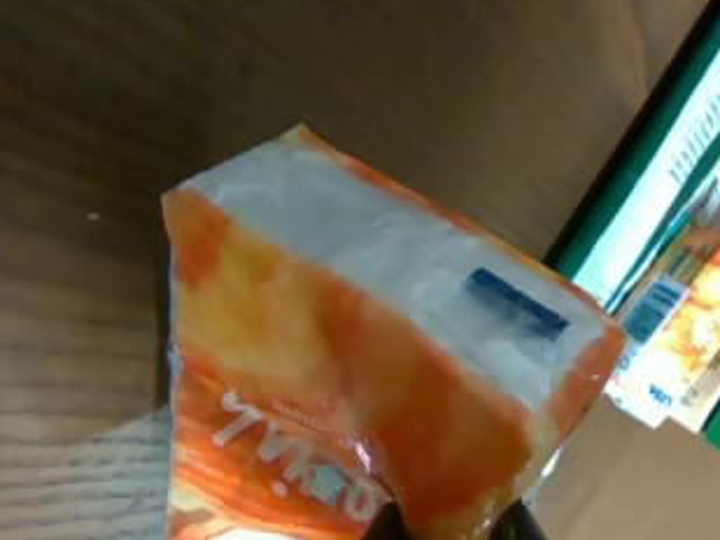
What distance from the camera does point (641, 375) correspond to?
297 mm

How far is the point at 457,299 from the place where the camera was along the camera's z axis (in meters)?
0.082

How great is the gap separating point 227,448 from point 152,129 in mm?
47

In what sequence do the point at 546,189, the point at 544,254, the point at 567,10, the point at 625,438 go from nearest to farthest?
the point at 567,10, the point at 546,189, the point at 544,254, the point at 625,438

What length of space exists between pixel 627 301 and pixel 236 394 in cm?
22.9

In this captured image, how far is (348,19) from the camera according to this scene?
11.8 centimetres

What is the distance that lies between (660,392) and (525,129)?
172 millimetres

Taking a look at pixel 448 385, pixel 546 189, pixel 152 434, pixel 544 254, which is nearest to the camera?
pixel 448 385

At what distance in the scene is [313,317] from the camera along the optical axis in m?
0.086

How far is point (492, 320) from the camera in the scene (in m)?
0.080

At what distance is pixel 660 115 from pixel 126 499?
189 mm

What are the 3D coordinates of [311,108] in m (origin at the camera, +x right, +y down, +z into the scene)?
(-0.007, -0.026, 0.123)

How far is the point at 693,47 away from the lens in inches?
9.36

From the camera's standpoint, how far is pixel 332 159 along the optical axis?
9.9cm

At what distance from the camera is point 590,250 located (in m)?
0.235

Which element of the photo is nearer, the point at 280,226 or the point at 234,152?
the point at 280,226

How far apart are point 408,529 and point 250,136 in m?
0.063

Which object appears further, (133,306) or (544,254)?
(544,254)

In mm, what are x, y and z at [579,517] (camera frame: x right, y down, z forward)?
(202, 229, 673)

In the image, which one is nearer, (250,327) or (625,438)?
(250,327)

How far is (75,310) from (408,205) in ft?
0.164

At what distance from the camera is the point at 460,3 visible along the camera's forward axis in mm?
136

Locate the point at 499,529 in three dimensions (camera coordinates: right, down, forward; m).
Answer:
(0.015, 0.028, 0.079)
